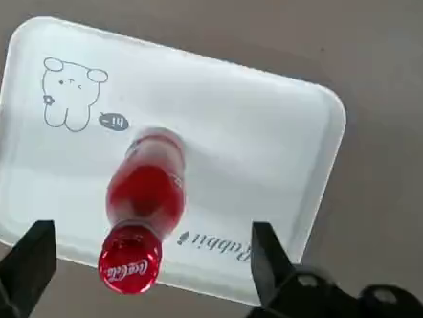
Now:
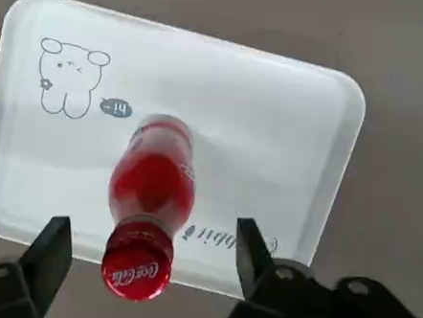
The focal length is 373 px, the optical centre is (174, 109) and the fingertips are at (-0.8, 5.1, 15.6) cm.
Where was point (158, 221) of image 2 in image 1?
[149, 225]
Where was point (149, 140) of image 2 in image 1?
[144, 152]
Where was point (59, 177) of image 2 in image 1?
[60, 186]
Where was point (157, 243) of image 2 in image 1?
[147, 244]
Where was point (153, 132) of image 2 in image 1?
[147, 144]
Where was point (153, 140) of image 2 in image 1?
[147, 152]
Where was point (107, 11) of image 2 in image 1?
[105, 32]
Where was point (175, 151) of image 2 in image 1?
[167, 162]
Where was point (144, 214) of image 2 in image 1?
[137, 218]
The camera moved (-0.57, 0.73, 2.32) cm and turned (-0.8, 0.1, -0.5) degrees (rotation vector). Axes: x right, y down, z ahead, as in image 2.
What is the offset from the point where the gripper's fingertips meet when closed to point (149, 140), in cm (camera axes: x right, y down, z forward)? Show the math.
Match in image 1: (144, 152)
Lens distortion: small
Without the rotation = (144, 152) rotated by (0.8, -0.1, 0.5) degrees = (143, 146)
Shift in x = 143 − 149 = -6 px, too small to triangulate
Depth by eye ≈ 24.8 cm
Right of the camera = (x − centre x) × depth ÷ focal length = (149 − 174) × 24.8 ÷ 373 = -1.7 cm
Down from the camera = (y − centre y) × depth ÷ focal length = (140 − 109) × 24.8 ÷ 373 = 2.1 cm
From the fingertips = (right, down, depth) − fingertips = (-1.7, 2.1, 24.8) − (-0.8, 5.1, 15.6) = (-0.9, -3.0, 9.2) cm
Between the fingers? no
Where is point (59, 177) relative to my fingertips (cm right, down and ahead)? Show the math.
Match in image 1: (60, 186)
Lens distortion: small
Without the rotation = (60, 186) rotated by (0.8, -0.1, 0.5) degrees = (59, 180)
Shift in y = 180 − 177 = 3 px, too small to triangulate
Depth by eye ≈ 33.4 cm
Right of the camera = (x − centre x) × depth ÷ focal length = (59 − 174) × 33.4 ÷ 373 = -10.3 cm
Down from the camera = (y − centre y) × depth ÷ focal length = (177 − 109) × 33.4 ÷ 373 = 6.1 cm
From the fingertips = (right, down, depth) − fingertips = (-10.3, 6.1, 33.4) − (-0.8, 5.1, 15.6) = (-9.5, 1.0, 17.8) cm
Between the fingers? no
